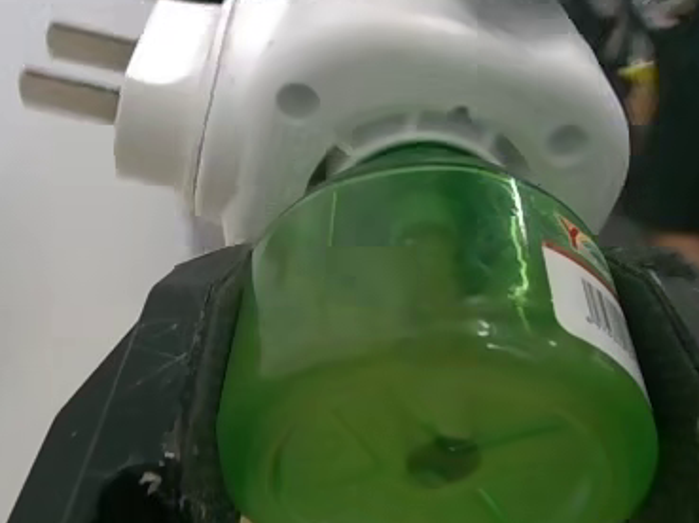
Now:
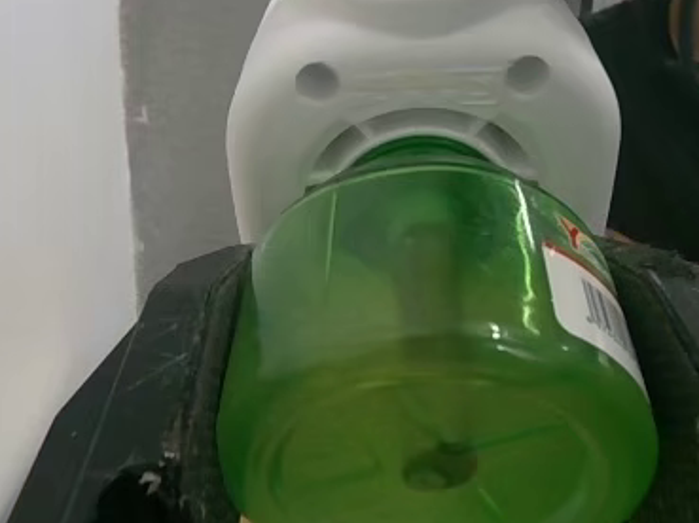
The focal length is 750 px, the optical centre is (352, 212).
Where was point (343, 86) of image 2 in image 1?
moved
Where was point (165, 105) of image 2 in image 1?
hidden
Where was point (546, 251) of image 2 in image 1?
on the gripper
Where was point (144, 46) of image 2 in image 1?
hidden
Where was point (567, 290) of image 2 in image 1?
on the gripper
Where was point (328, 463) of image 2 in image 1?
on the gripper
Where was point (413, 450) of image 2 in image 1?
on the gripper
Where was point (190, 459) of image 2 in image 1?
on the gripper
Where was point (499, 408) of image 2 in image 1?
on the gripper
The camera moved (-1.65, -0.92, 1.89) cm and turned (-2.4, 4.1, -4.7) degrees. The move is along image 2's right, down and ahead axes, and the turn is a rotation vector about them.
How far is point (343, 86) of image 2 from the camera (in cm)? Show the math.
In image 1: it moved, so can't triangulate
Estimated depth ≈ 9.7 cm
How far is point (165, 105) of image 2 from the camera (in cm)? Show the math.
In image 1: hidden, so can't triangulate
Estimated depth ≈ 62.0 cm
